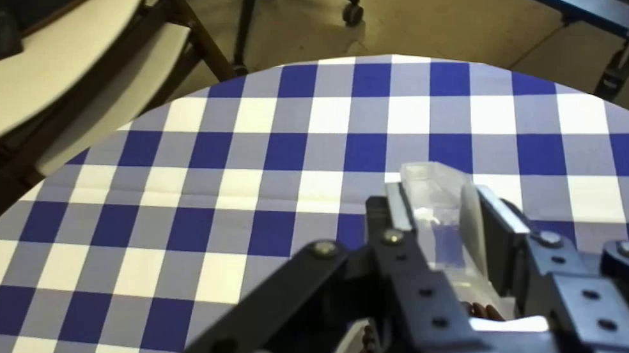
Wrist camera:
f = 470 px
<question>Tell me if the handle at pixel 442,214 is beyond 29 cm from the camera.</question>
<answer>No</answer>
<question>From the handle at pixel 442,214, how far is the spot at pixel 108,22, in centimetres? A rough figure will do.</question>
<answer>85 cm</answer>
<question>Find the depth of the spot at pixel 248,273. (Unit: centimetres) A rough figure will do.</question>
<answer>43 cm</answer>
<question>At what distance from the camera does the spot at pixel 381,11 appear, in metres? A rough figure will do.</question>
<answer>1.43 m</answer>
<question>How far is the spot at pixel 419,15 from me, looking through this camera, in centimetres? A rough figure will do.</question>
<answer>139 cm</answer>
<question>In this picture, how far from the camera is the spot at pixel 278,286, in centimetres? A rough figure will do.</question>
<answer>11 cm</answer>
